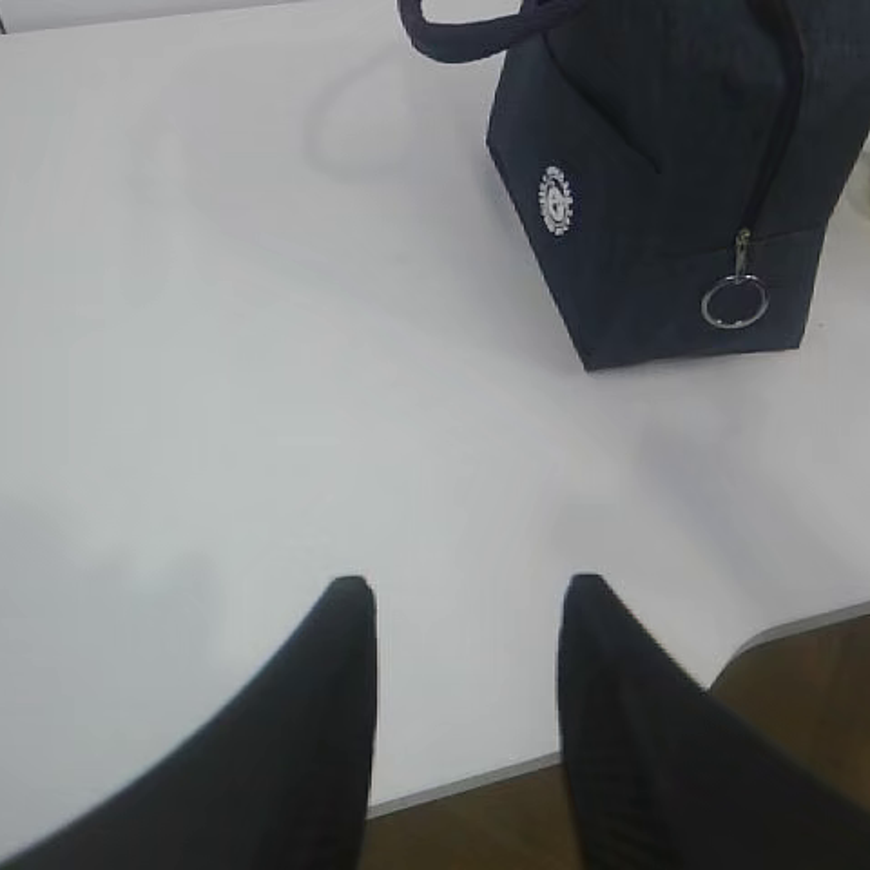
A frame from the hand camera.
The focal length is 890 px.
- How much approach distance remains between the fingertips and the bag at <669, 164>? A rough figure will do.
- I'd say 0.26 meters.
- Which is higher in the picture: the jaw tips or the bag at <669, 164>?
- In the picture, the bag at <669, 164> appears higher than the jaw tips.
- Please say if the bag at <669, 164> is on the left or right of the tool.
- Easy: right.
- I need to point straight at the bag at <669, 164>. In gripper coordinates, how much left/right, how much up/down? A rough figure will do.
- Move the gripper 0.08 meters right and 0.04 meters up.
